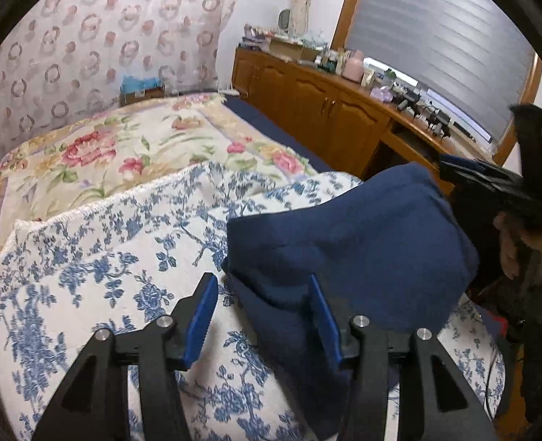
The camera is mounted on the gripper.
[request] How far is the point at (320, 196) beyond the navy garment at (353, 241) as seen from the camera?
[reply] 104 mm
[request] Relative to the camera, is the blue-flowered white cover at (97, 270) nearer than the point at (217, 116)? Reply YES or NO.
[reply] YES
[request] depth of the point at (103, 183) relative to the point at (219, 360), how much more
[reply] 399 mm
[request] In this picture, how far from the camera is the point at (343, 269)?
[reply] 148 mm
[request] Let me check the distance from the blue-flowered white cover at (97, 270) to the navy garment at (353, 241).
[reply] 208 mm
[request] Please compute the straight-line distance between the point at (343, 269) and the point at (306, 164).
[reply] 698 mm
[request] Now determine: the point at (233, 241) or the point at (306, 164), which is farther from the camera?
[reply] the point at (306, 164)
